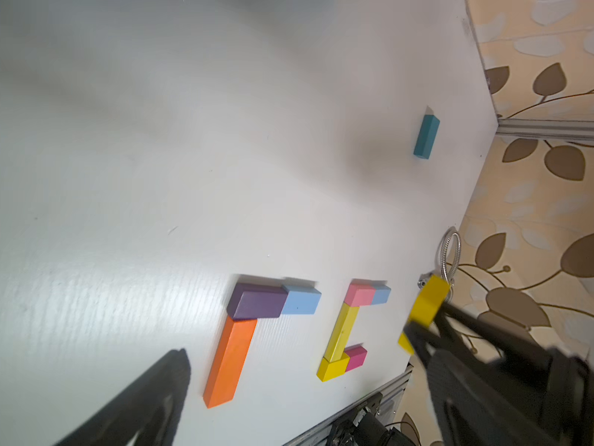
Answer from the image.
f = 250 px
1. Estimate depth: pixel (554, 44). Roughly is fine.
409 millimeters.
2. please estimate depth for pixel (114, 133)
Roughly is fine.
158 millimeters.
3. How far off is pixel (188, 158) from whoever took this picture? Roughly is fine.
188 millimeters.
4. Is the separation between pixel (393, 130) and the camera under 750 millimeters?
Yes.
